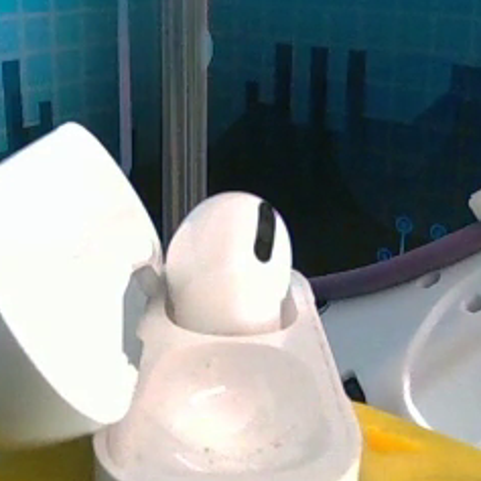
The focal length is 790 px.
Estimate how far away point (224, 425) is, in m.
0.062
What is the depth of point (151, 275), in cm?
8.3
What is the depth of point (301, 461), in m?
0.058
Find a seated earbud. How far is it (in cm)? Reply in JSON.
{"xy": [228, 260], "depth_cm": 8.1}
